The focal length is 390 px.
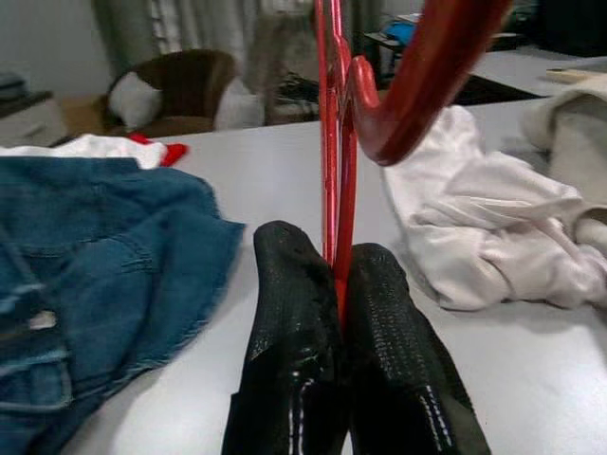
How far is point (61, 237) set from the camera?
32.3cm

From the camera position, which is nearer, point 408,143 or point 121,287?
point 408,143

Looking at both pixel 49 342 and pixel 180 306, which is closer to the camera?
pixel 49 342

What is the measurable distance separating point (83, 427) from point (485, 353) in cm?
24.6

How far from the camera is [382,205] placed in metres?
0.410

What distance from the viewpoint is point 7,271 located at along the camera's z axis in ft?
0.723

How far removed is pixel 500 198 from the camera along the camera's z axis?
0.947 feet

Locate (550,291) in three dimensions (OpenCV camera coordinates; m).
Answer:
(0.167, 0.045, 0.259)

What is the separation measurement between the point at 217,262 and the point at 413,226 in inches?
6.29

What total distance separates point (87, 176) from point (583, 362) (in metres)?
0.423

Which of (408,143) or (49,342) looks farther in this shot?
(49,342)

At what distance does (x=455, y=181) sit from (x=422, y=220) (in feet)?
0.152

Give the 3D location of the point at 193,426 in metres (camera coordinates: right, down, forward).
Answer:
(-0.064, 0.114, 0.217)

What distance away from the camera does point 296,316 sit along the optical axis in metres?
0.061

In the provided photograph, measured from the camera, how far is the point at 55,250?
0.311 meters

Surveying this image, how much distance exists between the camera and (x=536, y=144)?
0.463 meters

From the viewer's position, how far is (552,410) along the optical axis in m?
0.206
